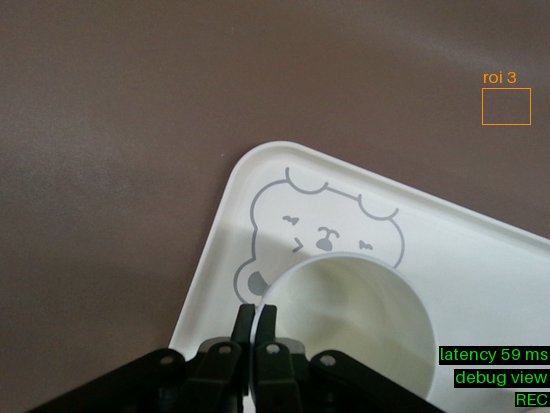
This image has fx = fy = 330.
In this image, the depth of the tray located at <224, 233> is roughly 0.206 m.
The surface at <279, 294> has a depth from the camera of 0.206 m.
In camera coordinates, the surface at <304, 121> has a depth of 0.216 m.
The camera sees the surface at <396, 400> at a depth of 0.091 m.
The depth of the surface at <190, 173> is 0.208 m.
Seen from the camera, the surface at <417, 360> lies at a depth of 0.154 m.
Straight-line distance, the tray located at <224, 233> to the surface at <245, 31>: 0.130 m.
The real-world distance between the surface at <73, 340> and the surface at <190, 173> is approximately 0.123 m.
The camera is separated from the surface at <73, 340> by 0.200 m.
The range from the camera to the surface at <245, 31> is 0.214 m.
